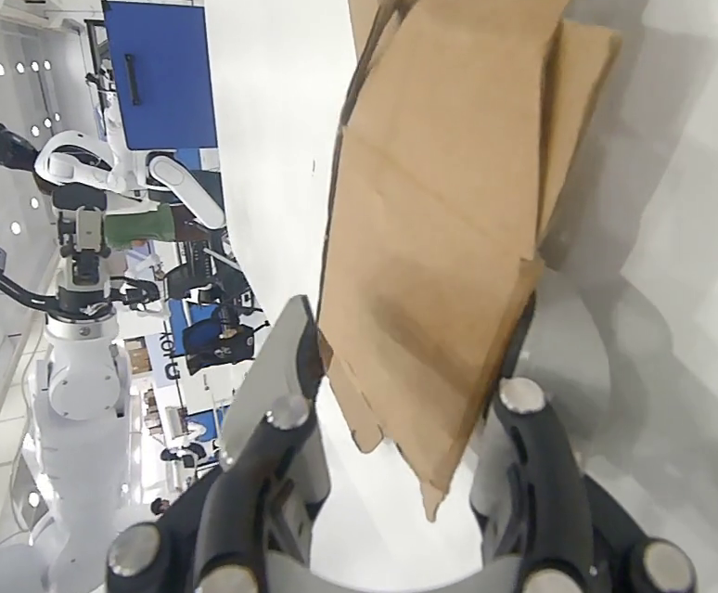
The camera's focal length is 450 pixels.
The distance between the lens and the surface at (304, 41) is 28.0 centimetres.
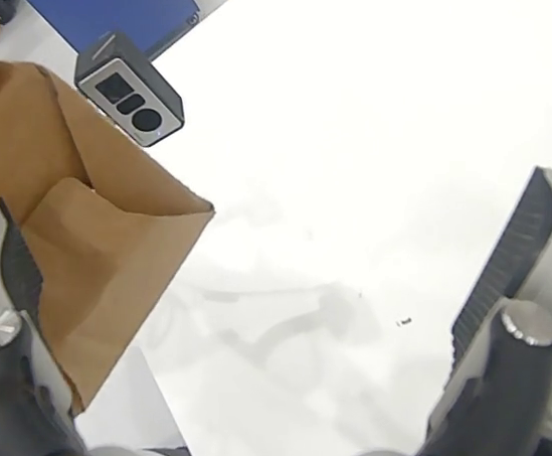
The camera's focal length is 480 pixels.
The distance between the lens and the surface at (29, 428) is 7.0 centimetres.
